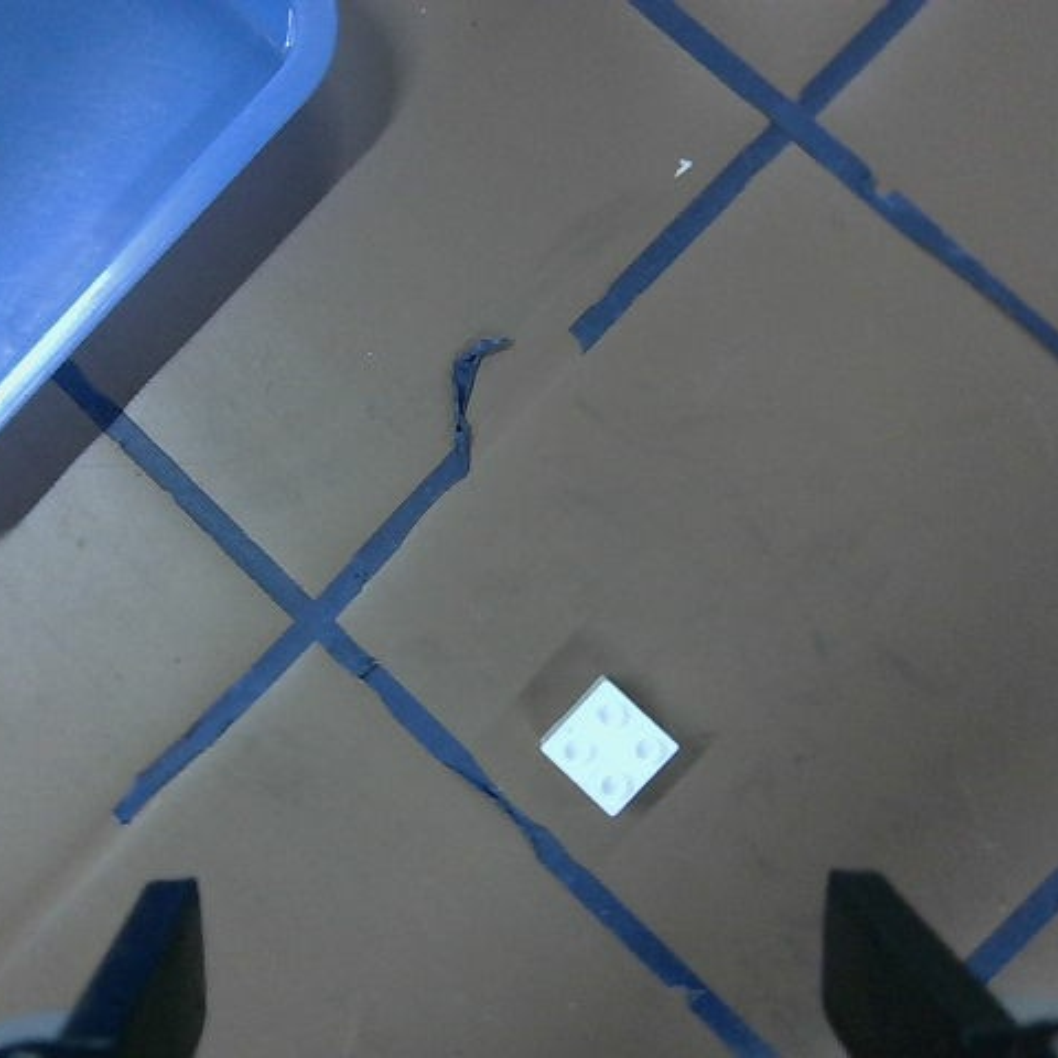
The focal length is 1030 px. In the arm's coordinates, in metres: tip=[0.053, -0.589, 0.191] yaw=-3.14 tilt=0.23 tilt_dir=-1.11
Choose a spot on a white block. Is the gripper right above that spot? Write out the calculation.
White block: at (607, 743)
Spot straight below the gripper: (528, 750)
Gap right in the image ≈ 0.026 m
Gap up in the image ≈ 0.004 m
Image right, in the arm's axes = (cos(yaw), sin(yaw)) = (cos(-3.14), sin(-3.14)) = (-1.000, -0.002)
Image up, in the arm's axes = (-sin(yaw), cos(yaw)) = (0.002, -1.000)
Move = gap right × image right + gap up × image up = 0.026 × (-1.000, -0.002) + 0.004 × (0.002, -1.000) = (-0.026, -0.004) m
Target = tip + move = (0.053, -0.589) + (-0.026, -0.004) = (0.027, -0.593) m
Distance to move = √((-0.026)² + (-0.004)²) = 0.026 m
Lined up (within 0.02 m)? 0.026 ≥ 0.02, so no
